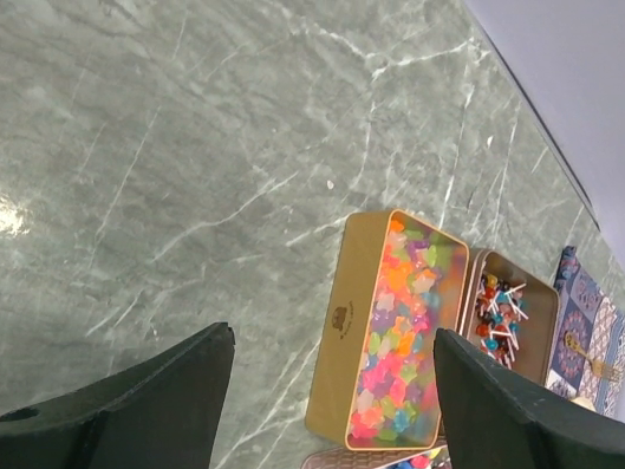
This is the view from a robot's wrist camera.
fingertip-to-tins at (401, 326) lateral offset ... 4.9 cm right
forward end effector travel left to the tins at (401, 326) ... 16.0 cm
